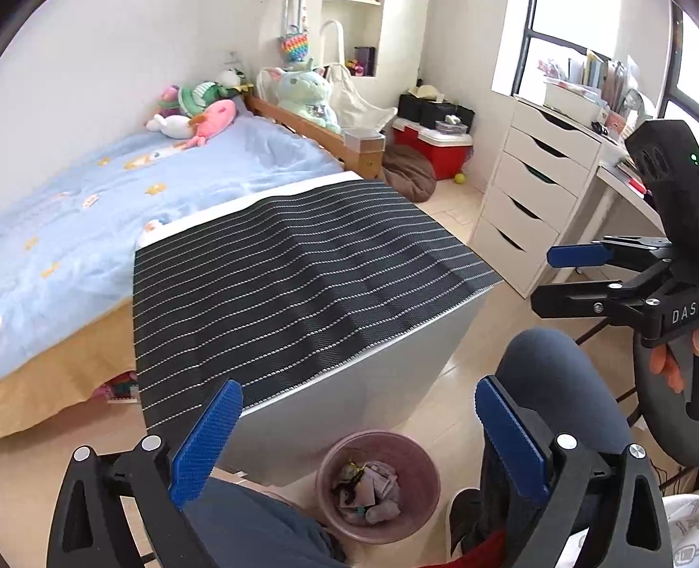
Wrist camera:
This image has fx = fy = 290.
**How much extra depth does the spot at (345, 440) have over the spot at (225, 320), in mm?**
167

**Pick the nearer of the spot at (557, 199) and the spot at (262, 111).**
spot at (557, 199)

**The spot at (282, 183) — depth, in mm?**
537

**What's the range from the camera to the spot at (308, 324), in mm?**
275

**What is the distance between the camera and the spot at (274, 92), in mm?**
1080

